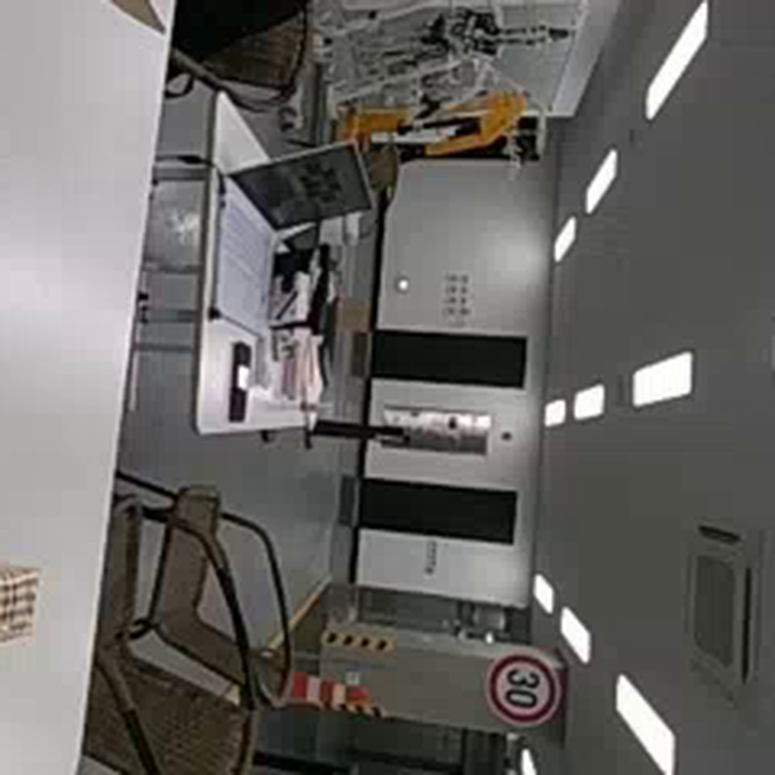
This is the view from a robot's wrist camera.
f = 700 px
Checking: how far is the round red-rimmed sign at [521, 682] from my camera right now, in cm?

447.5

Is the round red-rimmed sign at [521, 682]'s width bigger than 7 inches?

yes

